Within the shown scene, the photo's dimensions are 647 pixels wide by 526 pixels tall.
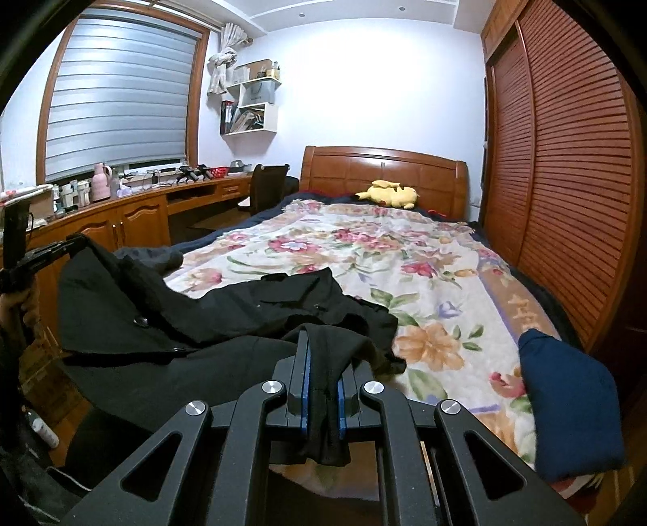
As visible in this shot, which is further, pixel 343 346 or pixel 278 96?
pixel 278 96

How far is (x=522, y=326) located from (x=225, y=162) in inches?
110.12

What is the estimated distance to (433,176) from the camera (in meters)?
1.857

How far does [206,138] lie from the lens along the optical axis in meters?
2.061

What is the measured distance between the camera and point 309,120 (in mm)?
2098

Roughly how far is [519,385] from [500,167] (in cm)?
152.4

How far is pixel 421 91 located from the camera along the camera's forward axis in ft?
5.449

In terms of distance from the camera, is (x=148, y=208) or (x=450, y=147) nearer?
(x=148, y=208)

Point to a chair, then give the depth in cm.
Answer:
(267, 186), 181.8 cm

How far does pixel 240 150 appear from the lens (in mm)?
2432

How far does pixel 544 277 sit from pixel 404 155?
1.578 meters

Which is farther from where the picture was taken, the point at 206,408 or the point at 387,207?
the point at 387,207

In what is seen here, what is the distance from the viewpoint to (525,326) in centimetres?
48.3

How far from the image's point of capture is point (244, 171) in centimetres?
247.5

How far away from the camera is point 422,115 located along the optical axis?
68.96 inches

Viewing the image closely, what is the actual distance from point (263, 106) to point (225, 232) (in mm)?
1630

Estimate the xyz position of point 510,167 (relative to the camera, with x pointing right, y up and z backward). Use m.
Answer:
(1.092, 0.689, -1.117)

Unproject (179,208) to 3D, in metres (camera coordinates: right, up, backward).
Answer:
(-0.988, 0.541, -1.572)

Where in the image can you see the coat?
(202,324)

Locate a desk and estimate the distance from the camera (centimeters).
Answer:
(134,219), 123.2 centimeters
